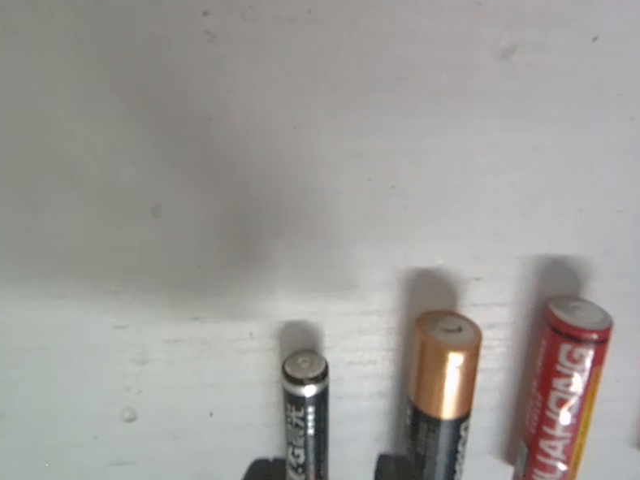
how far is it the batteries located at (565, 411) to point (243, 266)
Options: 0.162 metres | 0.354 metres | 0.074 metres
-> 0.074 metres
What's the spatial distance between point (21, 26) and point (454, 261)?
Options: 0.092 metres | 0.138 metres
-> 0.092 metres
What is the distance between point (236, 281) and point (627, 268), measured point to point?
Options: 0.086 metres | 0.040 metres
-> 0.086 metres
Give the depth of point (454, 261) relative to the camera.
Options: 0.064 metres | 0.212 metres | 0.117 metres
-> 0.117 metres
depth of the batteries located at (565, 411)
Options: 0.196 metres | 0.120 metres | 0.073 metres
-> 0.120 metres
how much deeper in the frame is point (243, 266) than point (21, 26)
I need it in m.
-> 0.021 metres
